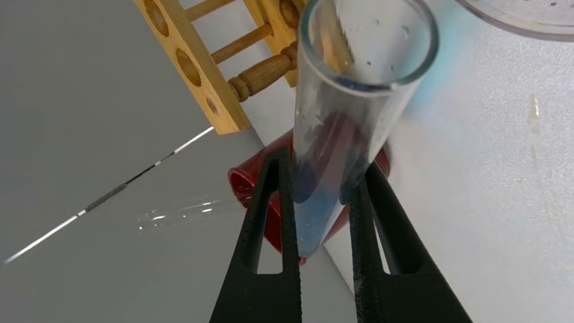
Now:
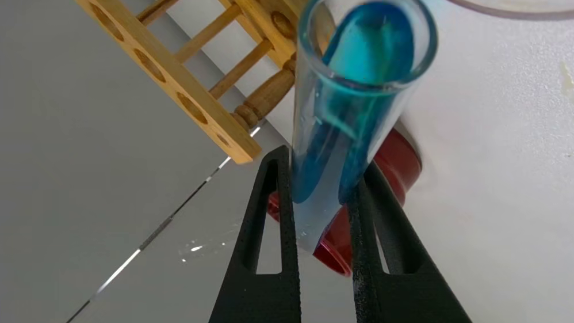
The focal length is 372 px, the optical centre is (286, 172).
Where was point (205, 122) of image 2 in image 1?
[197, 85]
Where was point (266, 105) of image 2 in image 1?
[260, 82]
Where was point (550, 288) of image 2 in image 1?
[475, 307]
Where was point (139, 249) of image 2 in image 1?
[85, 210]
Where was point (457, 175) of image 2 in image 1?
[417, 188]
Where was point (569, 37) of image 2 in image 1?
[543, 73]
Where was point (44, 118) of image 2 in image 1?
[11, 52]
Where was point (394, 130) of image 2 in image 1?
hidden
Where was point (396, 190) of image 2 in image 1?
hidden
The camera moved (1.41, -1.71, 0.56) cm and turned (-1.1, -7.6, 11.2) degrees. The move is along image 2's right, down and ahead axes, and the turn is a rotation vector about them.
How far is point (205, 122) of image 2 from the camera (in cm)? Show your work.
Match in image 1: (197, 85)
Lens distortion: small
Corrected for the turn = (197, 85) rotated by (1.1, 7.6, -11.2) degrees = (232, 94)
Parallax in y = 94 - 122 = -28 px
Pixels from centre = 94 - 172 = -78 px
Depth = (focal length · move down - pixels from centre · move ahead) / parallax = (372 · (-1.71) - (-78) · 0.56) / (-28) = (-636.12 - (-43.68)) / (-28) = -592.44 / (-28) = 21.2 cm
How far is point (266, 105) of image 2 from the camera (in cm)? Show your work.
Match in image 1: (260, 82)
Lens distortion: small
Corrected for the turn = (260, 82) rotated by (1.1, 7.6, -11.2) degrees = (291, 77)
Parallax in y = 77 - 105 = -28 px
Pixels from centre = 77 - 172 = -95 px
Depth = (focal length · move down - pixels from centre · move ahead) / parallax = (372 · (-1.71) - (-95) · 0.56) / (-28) = (-636.12 - (-53.2)) / (-28) = -582.92 / (-28) = 20.8 cm
